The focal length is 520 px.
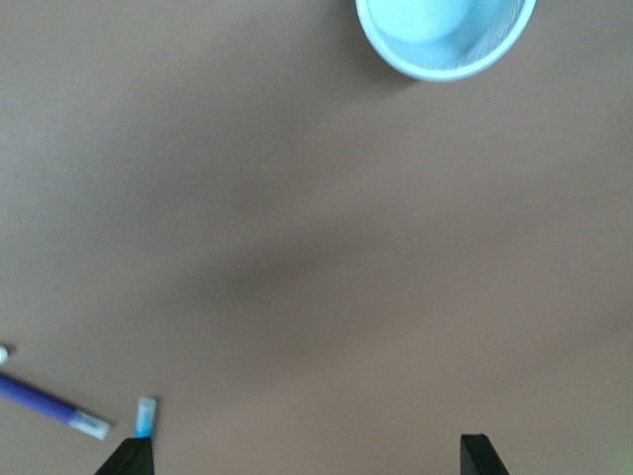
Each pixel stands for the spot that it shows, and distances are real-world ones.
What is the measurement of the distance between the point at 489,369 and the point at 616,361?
4.61 inches

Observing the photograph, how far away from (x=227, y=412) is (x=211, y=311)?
11.9 centimetres

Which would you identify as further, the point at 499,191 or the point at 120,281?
the point at 120,281

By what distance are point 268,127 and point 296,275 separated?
12.5 centimetres

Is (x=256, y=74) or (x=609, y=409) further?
(x=609, y=409)

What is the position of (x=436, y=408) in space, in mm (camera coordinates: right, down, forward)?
(117, 167, 498)

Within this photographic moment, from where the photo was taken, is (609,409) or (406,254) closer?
(406,254)

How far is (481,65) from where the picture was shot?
0.268 meters

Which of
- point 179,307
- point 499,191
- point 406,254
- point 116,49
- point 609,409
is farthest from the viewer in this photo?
point 609,409

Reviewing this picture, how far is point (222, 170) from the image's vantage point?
0.401m

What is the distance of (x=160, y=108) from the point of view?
0.383 m

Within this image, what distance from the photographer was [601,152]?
38.0cm

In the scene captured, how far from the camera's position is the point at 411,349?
468 mm

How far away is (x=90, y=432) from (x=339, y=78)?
0.413 m

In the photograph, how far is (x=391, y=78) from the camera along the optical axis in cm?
36.5

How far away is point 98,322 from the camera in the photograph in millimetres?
470

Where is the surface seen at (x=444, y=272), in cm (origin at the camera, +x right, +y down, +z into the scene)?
(10.7, 2.9, 43.1)

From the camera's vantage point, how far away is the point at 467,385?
48.3 centimetres

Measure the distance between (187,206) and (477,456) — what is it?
0.330 m

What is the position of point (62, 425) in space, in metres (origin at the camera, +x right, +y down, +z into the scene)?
(-0.256, 0.190, 0.527)

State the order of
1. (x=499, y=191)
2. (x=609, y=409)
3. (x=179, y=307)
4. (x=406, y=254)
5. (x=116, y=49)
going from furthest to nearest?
(x=609, y=409) > (x=179, y=307) > (x=406, y=254) > (x=499, y=191) > (x=116, y=49)

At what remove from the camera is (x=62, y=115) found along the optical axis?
0.389 meters

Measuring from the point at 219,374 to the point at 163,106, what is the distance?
248mm
